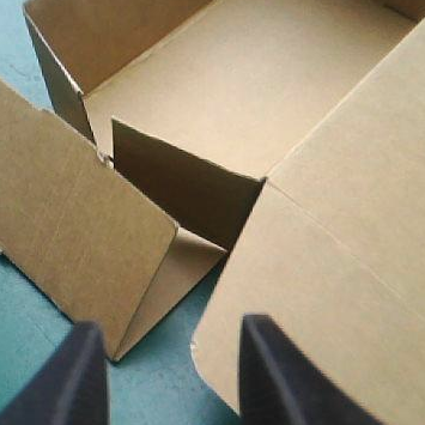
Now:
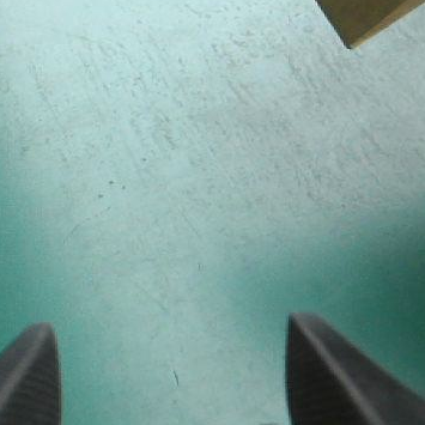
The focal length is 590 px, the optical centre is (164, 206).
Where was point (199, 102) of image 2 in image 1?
hidden
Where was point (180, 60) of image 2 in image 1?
hidden
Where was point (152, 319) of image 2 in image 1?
out of view
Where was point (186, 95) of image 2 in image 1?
hidden
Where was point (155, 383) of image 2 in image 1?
out of view
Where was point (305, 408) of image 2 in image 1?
on the gripper
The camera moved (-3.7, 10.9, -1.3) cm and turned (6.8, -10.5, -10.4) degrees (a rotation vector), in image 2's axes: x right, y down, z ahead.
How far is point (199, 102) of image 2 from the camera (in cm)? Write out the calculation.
In image 1: hidden, so can't triangulate
Depth by eye ≈ 44.3 cm
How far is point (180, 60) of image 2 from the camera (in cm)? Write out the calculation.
In image 1: hidden, so can't triangulate
Depth by eye ≈ 47.7 cm
